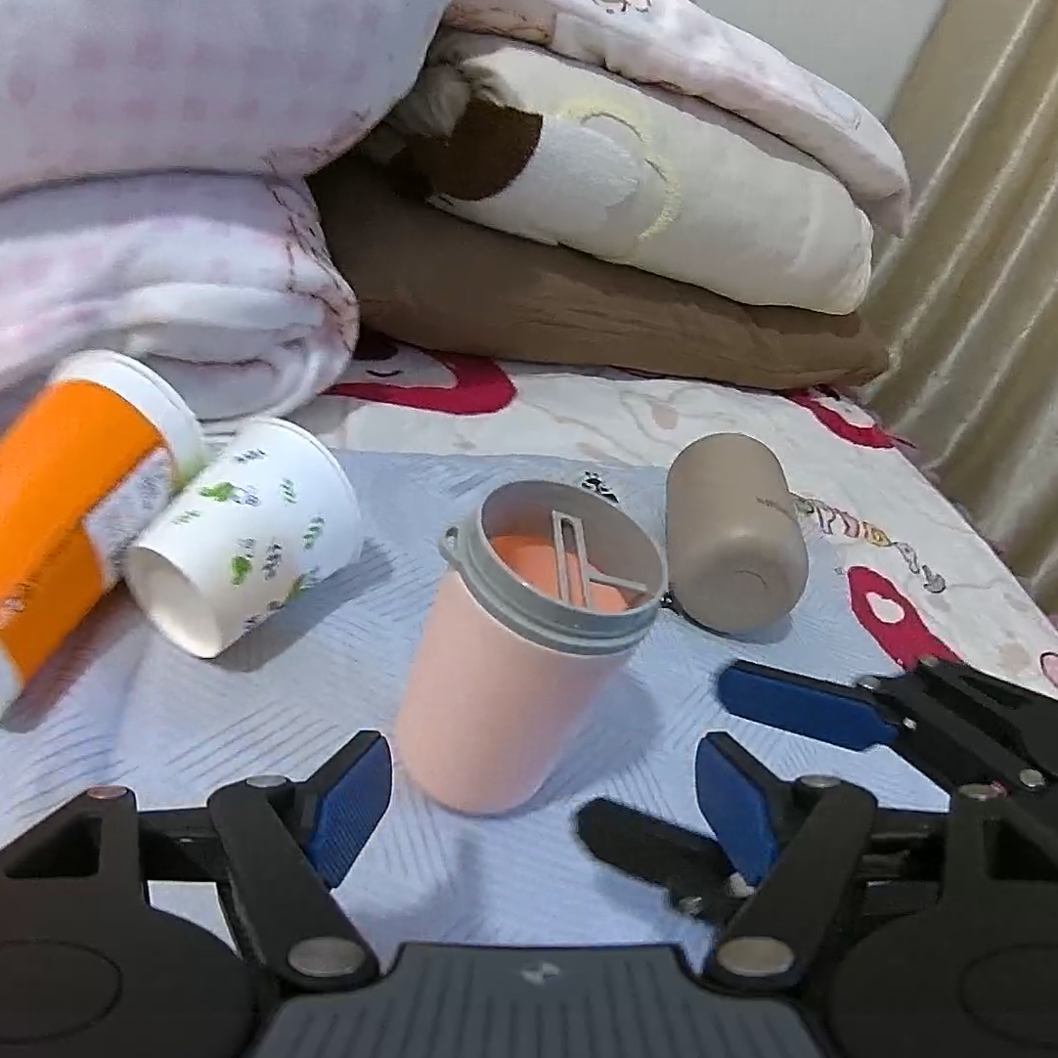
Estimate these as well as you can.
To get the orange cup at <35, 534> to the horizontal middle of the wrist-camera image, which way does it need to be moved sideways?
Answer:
right
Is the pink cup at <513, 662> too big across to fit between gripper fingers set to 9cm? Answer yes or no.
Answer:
No
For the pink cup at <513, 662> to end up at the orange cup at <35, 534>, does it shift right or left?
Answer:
left
